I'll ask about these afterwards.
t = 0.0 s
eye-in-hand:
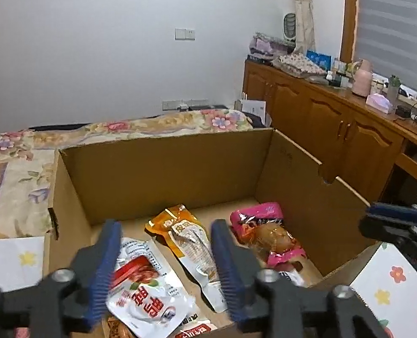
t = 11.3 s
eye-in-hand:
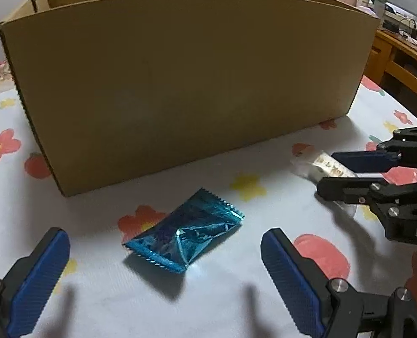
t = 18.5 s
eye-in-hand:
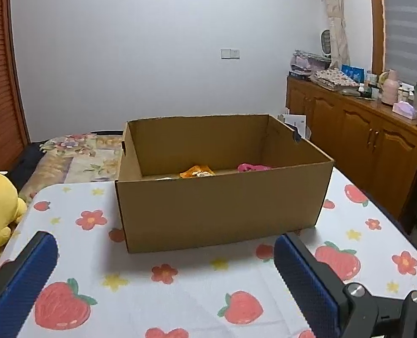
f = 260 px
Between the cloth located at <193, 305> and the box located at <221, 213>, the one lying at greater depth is the box.
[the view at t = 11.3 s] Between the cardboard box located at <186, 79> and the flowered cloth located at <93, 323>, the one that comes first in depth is the flowered cloth.
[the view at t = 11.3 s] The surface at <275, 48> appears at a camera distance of fifteen centimetres.
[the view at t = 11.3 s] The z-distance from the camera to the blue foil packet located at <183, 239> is thirteen centimetres.
